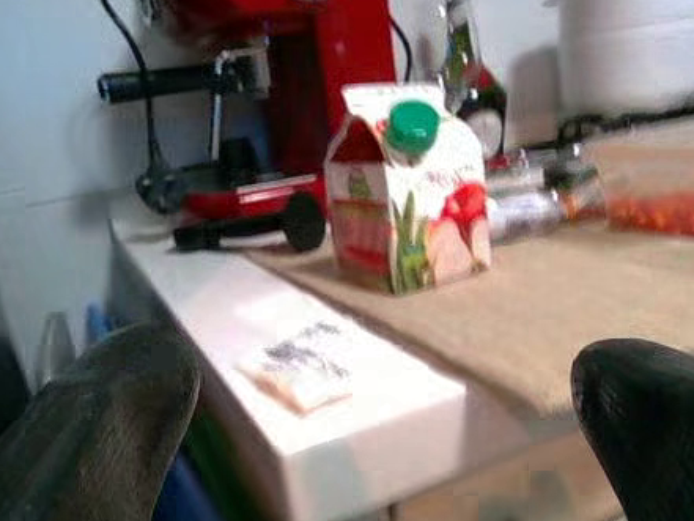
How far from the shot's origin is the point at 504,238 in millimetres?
412

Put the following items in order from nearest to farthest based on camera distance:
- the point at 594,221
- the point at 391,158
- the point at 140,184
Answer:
the point at 391,158
the point at 594,221
the point at 140,184

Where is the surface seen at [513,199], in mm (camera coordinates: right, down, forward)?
(109, -40, 426)

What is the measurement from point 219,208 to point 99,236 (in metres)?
0.219

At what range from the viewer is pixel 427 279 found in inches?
13.64

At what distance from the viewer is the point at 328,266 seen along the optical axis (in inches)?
16.33

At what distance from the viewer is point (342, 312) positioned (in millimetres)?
332

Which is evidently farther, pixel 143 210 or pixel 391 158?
pixel 143 210

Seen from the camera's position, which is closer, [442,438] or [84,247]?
[442,438]

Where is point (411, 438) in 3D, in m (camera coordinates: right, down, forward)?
(0.024, 0.065, 0.233)

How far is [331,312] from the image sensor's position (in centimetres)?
33.4

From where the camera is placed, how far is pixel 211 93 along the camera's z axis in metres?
0.579

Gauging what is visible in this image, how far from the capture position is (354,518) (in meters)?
0.231

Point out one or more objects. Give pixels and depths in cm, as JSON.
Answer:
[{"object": "red machine", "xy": [280, 27], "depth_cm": 58.2}, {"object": "beige mat", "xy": [609, 295], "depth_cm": 31.4}]

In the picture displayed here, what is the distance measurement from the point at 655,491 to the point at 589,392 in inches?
0.75

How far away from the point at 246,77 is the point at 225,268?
238 mm

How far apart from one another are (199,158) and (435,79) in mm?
312

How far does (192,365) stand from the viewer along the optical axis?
10.0 cm
